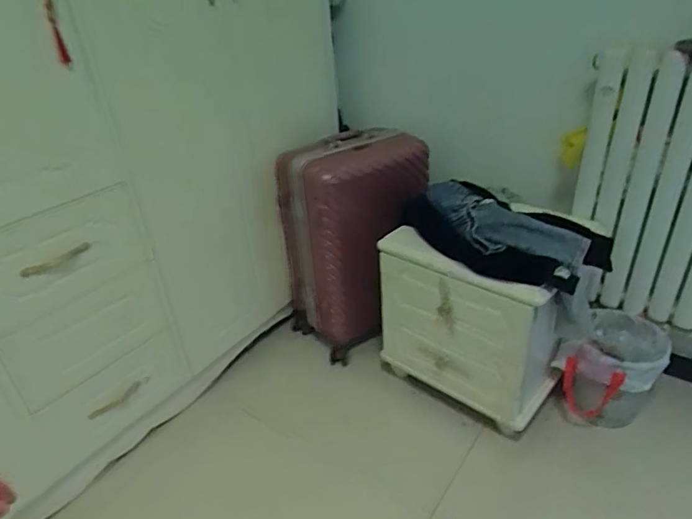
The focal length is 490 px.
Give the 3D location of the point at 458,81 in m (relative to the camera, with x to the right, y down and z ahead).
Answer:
(0.304, -0.480, 1.334)

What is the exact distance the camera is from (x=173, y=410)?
1.374m

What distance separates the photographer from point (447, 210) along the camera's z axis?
123.7cm

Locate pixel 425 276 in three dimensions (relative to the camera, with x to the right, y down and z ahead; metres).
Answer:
(0.193, 0.041, 1.197)

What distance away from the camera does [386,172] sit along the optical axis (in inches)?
51.67

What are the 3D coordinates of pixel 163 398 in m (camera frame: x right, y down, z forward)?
(-0.494, 0.377, 1.335)

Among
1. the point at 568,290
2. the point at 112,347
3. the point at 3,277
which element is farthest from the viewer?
the point at 112,347

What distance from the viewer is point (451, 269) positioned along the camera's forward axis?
1131 mm

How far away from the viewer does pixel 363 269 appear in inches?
52.63

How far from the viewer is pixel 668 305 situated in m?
1.297

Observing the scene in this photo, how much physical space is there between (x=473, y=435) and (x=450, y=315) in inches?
13.83

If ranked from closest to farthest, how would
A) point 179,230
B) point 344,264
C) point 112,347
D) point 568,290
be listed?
1. point 568,290
2. point 112,347
3. point 344,264
4. point 179,230

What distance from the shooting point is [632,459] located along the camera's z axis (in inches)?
48.47

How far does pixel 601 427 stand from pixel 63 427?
4.351 feet

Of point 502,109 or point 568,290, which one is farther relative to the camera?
point 502,109

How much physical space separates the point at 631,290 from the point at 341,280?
78.9 cm

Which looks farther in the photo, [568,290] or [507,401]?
[507,401]

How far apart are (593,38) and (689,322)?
769 mm

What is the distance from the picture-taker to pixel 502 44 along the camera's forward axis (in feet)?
4.175

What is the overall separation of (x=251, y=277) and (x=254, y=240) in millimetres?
136

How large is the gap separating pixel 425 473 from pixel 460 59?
1085 mm

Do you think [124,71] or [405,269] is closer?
[124,71]

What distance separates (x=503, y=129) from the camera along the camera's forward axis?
1.456 metres
